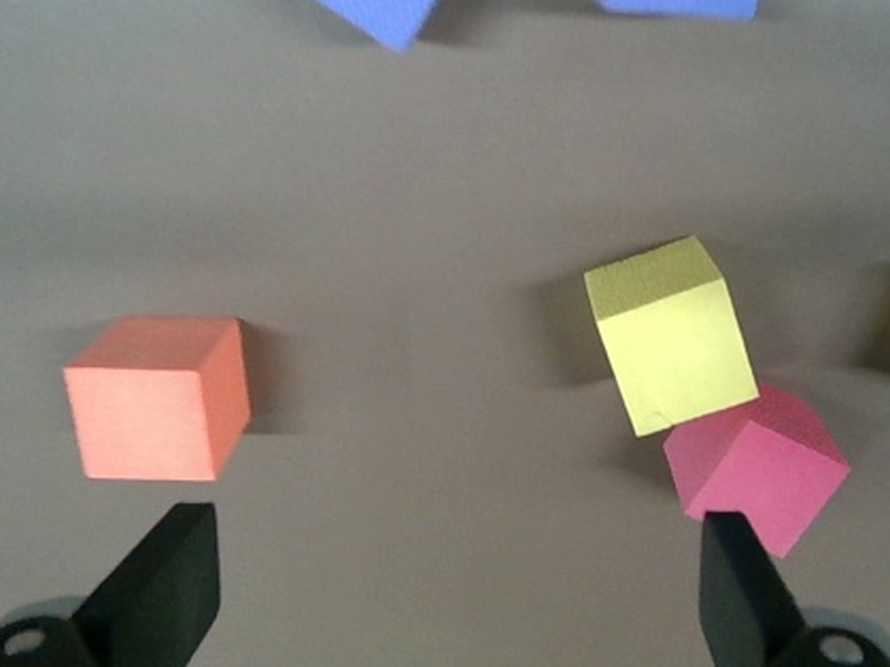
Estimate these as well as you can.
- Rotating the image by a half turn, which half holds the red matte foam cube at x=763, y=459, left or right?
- Left
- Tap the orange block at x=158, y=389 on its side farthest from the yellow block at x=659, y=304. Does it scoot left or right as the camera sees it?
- Right
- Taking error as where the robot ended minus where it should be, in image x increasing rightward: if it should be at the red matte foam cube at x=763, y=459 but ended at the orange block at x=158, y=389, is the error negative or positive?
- Negative
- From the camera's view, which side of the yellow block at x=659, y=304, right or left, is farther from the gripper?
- Right
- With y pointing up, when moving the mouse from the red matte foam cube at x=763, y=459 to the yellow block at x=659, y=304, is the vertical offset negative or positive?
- Positive
